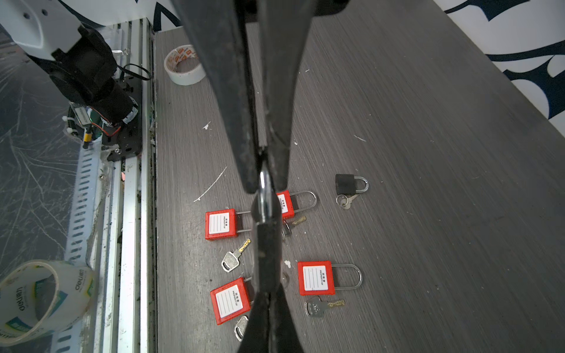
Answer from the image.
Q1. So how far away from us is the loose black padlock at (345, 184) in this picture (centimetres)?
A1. 32.1 cm

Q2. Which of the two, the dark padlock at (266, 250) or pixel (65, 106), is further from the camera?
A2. pixel (65, 106)

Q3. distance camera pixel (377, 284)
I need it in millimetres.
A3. 272 mm

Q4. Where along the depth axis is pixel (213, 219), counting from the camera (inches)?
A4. 11.8 in

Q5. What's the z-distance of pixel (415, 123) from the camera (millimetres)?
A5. 368 mm

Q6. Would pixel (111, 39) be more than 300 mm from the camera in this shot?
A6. yes

